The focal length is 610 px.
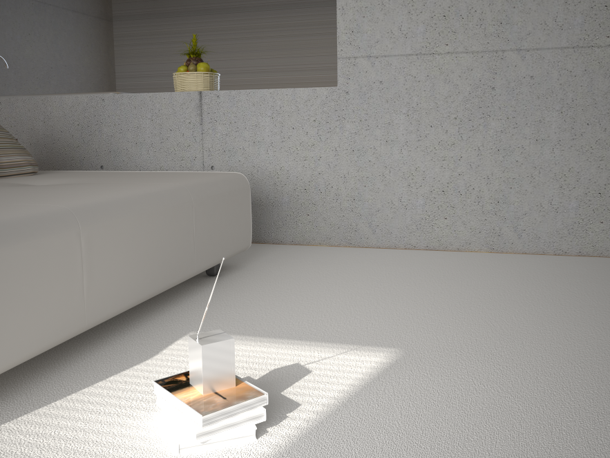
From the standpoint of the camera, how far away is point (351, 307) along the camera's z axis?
8.53ft

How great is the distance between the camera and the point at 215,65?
27.3ft

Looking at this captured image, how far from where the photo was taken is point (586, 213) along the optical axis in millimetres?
3455

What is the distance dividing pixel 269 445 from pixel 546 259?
2.43 meters

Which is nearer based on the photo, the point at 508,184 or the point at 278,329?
the point at 278,329

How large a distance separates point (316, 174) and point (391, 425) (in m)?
2.47

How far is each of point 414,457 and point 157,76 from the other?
801 centimetres

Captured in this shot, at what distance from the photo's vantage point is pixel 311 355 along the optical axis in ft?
6.81

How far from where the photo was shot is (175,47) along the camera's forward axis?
8.46m

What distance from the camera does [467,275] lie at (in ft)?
10.2

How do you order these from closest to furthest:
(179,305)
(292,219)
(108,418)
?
1. (108,418)
2. (179,305)
3. (292,219)

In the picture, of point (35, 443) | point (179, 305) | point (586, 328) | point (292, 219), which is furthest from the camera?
point (292, 219)

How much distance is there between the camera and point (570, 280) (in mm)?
2954

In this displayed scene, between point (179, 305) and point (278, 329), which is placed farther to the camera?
point (179, 305)

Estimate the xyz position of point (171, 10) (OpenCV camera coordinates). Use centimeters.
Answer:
(-185, -304, 838)

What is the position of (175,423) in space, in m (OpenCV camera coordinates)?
(-0.32, 0.48, 1.56)

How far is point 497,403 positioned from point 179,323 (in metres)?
1.27

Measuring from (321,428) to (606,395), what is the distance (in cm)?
82

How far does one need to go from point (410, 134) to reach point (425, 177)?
28 centimetres

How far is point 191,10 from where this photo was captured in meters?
8.30

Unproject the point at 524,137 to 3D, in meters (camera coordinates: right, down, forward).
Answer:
(1.28, -0.53, 3.49)

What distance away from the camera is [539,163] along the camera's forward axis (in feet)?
11.4

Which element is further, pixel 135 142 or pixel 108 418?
pixel 135 142
